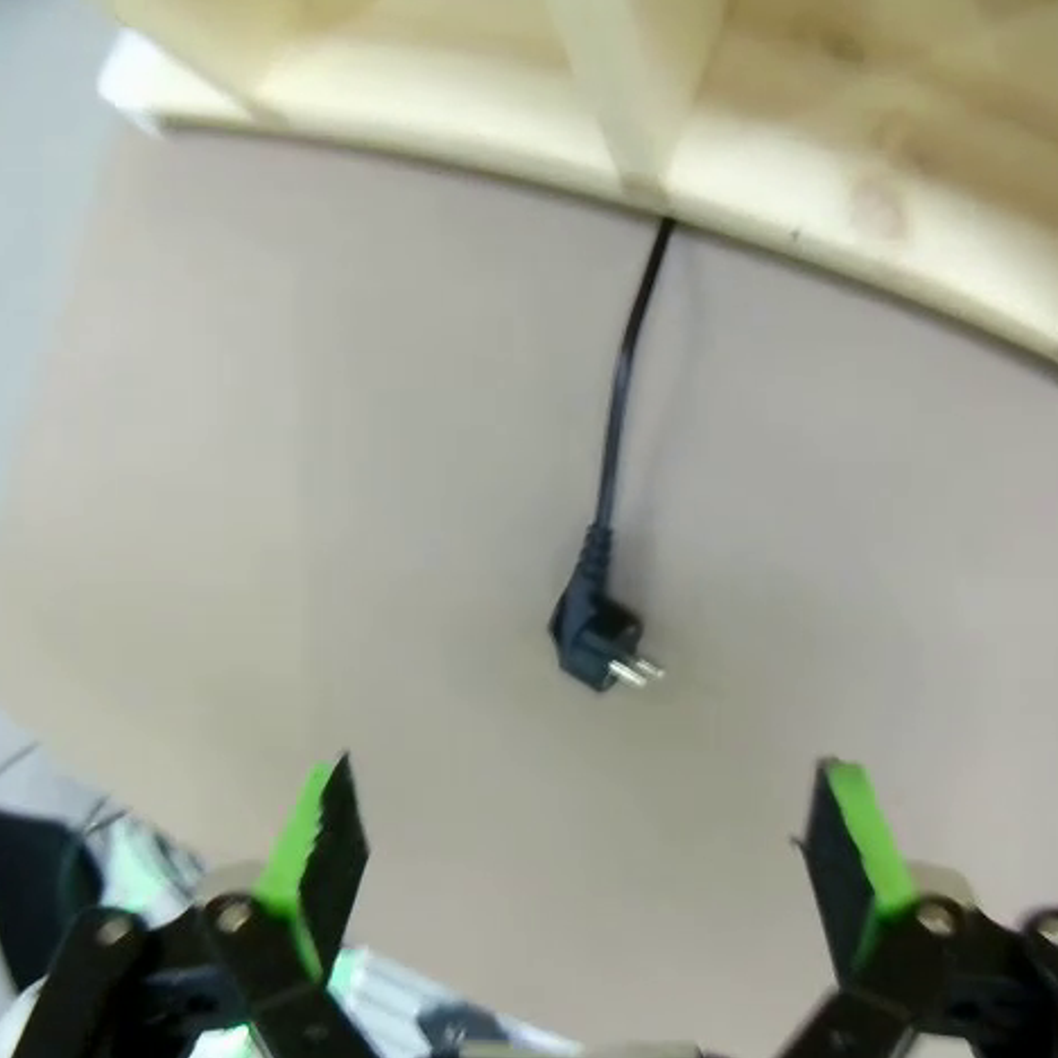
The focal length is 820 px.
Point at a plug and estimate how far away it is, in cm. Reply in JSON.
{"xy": [597, 634], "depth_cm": 34.4}
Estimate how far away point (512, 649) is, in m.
0.383
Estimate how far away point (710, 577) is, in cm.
36.0
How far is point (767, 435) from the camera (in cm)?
35.1
